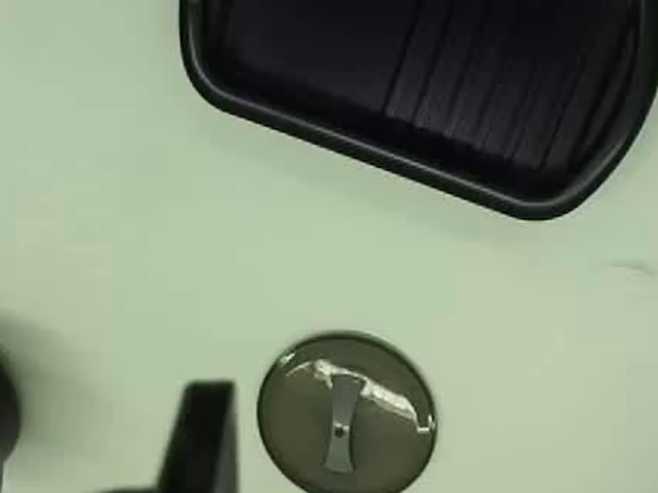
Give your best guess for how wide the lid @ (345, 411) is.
11.3 centimetres
